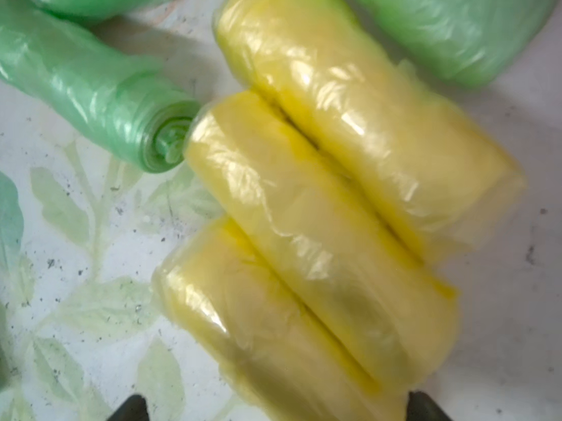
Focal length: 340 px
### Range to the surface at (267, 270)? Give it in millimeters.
Approximately 115 mm

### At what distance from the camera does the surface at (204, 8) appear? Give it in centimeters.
Approximately 15.0 cm

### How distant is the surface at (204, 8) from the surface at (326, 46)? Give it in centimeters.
Approximately 7.6 cm

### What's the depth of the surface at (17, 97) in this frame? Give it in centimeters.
Approximately 17.3 cm

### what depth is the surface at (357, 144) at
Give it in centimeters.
Approximately 10.2 cm

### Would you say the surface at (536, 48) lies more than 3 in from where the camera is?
Yes

